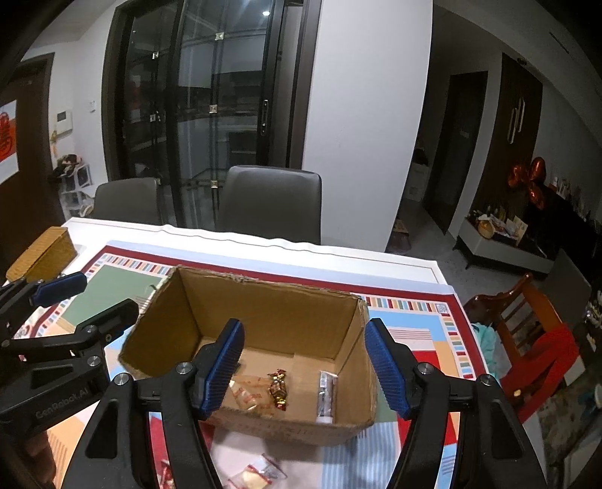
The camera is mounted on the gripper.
Give me the range from the camera to the spot at (x=369, y=236). (in metres) Leave out the unit. 1.40
Give me the range from the camera to the spot at (x=455, y=115). (in metres) Leave out the unit. 2.12
Give me the range from the camera to the spot at (x=247, y=239). (in metres) Leave out the unit. 0.59
Give me the range from the camera to the spot at (x=260, y=145). (in metres) Leave out the unit. 1.22
Give me the range from the camera to the spot at (x=246, y=209). (in metres) Leave out the unit. 0.82
Give me the range from the camera to the spot at (x=433, y=123). (in metres) Leave out the unit. 2.57
Range to the spot at (x=282, y=225)? (in metres) Leave out the unit. 0.83
Distance of the spot at (x=247, y=239) relative to the spot at (x=282, y=225)? (in metres) Leave out the unit. 0.25
